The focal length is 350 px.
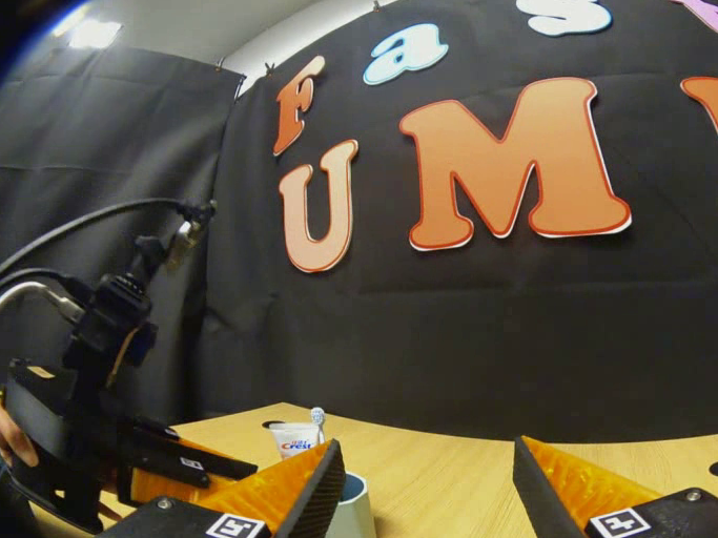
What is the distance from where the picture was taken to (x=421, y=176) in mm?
593

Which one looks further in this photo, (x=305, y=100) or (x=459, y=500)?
(x=305, y=100)

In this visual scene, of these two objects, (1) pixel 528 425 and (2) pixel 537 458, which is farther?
(1) pixel 528 425

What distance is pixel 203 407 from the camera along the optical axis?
0.937 meters

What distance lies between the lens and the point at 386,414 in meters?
0.637

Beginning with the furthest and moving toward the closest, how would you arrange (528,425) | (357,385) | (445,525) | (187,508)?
1. (357,385)
2. (528,425)
3. (445,525)
4. (187,508)

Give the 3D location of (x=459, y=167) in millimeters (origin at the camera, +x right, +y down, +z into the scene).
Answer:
(165, -200, 537)

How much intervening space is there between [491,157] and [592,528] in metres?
0.557

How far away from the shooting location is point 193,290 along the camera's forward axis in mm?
1000

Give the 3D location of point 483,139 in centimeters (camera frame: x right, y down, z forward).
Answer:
(19.8, -25.6, 50.8)

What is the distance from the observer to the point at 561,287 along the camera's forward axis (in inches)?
16.65

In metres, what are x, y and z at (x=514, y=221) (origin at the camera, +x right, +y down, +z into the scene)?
(0.233, -0.087, 0.472)

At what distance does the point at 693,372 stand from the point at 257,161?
1235 mm

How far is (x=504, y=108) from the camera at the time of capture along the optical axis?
0.485 metres

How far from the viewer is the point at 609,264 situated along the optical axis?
375 millimetres

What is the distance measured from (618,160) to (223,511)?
1.875ft

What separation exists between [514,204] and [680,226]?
26.0cm

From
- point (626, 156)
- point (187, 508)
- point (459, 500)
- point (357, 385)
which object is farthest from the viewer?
point (357, 385)

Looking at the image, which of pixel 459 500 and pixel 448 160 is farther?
pixel 448 160

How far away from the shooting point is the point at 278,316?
0.882 m

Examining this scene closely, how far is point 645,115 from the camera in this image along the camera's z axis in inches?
12.64

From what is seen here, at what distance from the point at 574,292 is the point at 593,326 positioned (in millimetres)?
63

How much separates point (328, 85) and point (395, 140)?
0.404 meters
